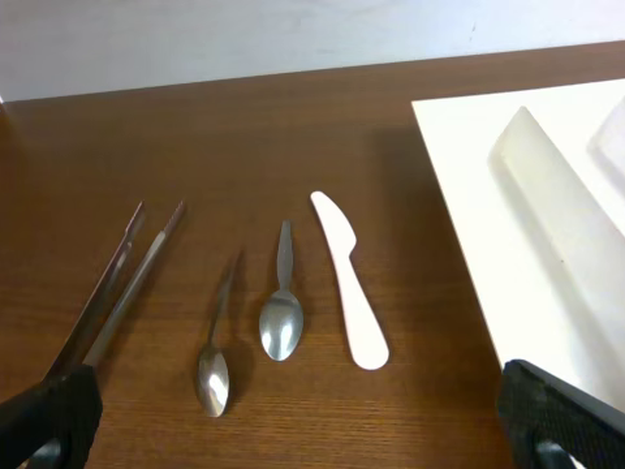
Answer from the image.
how far forward must the claw go to be level with the spoon @ x=281, y=313
(Unit: mm) No need to be exact. -> The along-axis distance from the fingertips to the spoon @ x=281, y=313 works out to 153 millimeters.
From the jaws, how far left or right is the spoon @ x=281, y=313? (Unit: mm) No need to be exact. -> Measured left/right from the fingertips, the spoon @ x=281, y=313 sits 13 millimeters left.
Would the gripper have to move left or right to meet the white plastic knife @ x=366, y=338? -> To bring the tool in line with the white plastic knife, nudge it right.
How far to go forward till I'm level with the white plastic knife? (Unit: mm) No need to be exact. -> The forward offset of the white plastic knife from the gripper's fingertips along the tool axis is 140 millimeters.
